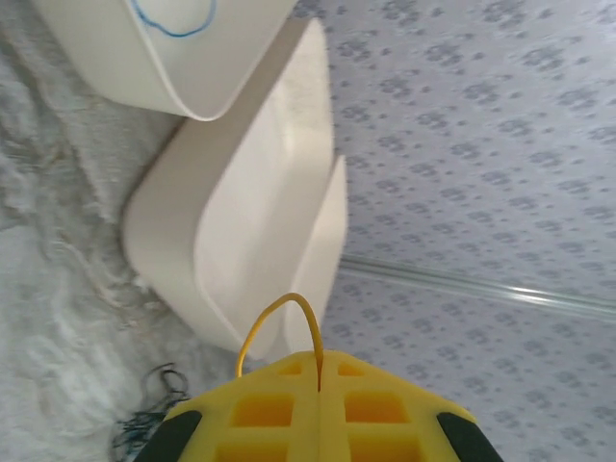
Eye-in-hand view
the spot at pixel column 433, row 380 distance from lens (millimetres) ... 867
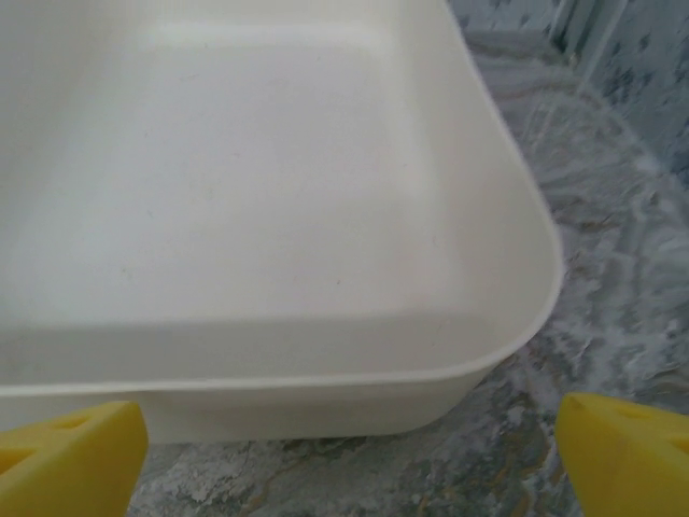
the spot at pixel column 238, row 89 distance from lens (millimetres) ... 311
